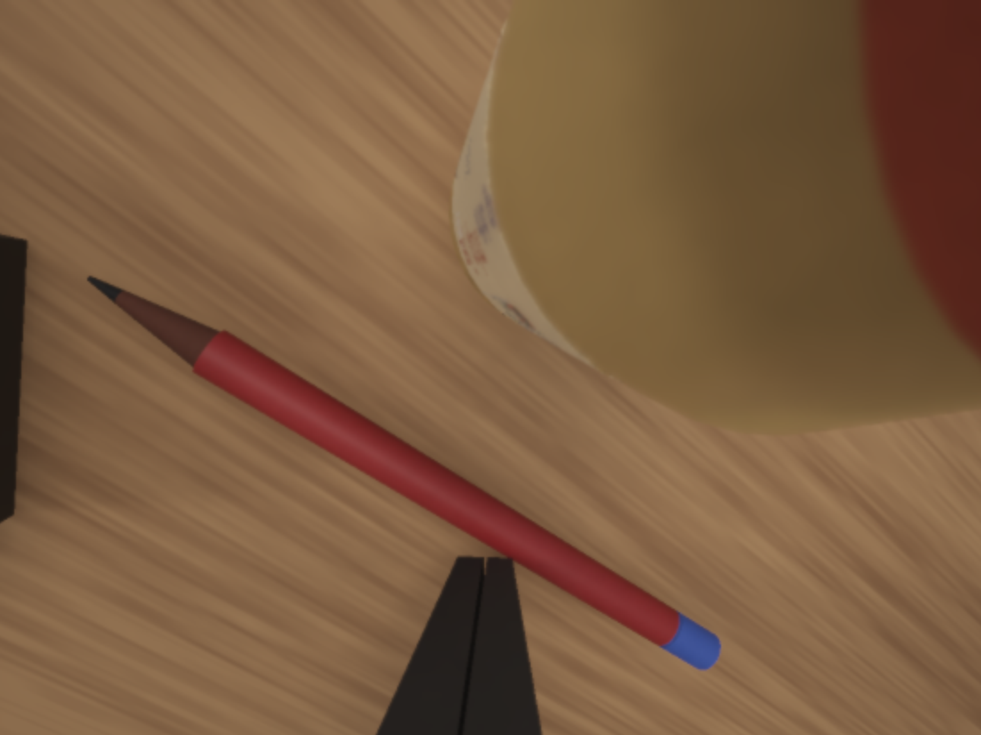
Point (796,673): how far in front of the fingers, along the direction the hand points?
0.009 meters.
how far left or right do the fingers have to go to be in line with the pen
0.012 meters to the left.
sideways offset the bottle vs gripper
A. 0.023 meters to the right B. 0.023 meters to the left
A.
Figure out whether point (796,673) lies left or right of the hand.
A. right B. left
A.
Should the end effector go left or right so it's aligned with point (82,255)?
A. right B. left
B.
